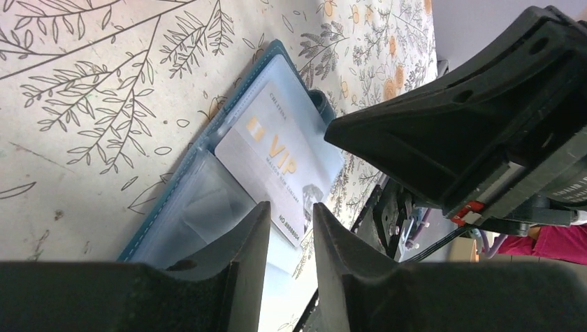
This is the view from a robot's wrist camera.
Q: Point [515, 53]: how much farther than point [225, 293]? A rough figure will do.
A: 3 inches
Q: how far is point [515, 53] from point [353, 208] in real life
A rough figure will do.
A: 7 inches
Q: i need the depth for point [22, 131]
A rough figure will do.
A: 4 inches
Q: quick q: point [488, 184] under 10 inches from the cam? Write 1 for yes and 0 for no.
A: 1
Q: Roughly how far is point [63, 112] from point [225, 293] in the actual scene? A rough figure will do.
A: 3 inches
